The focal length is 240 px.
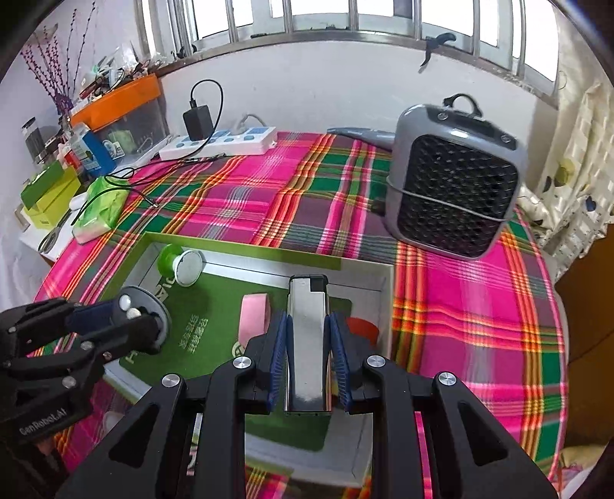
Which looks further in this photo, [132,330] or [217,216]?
[217,216]

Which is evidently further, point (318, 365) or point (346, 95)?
point (346, 95)

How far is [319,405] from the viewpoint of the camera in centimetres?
9.9

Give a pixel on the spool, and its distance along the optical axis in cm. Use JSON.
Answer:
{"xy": [180, 265], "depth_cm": 17.9}

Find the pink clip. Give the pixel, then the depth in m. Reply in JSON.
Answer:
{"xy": [253, 315], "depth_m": 0.154}

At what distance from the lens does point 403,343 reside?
0.510ft

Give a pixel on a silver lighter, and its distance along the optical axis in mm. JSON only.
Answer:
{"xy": [307, 330], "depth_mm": 119}

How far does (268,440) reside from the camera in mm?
118

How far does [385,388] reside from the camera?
6.3cm

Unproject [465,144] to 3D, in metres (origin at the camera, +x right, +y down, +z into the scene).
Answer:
(0.110, -0.077, 0.120)

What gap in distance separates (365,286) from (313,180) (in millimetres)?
173

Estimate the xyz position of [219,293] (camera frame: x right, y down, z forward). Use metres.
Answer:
(-0.074, 0.031, 0.193)

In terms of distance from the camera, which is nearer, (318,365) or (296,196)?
(318,365)

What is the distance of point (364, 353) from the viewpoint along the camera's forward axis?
8.5 cm

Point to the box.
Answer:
(386, 292)

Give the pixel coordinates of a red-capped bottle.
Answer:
(363,328)

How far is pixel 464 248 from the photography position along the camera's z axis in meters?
0.175

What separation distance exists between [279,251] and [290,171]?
0.605 feet

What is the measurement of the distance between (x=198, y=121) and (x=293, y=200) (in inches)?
10.96

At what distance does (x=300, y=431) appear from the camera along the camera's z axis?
0.122 m

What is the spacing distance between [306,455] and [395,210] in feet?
0.650

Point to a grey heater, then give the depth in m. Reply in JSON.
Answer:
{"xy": [453, 184], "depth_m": 0.145}

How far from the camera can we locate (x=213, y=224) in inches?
9.94
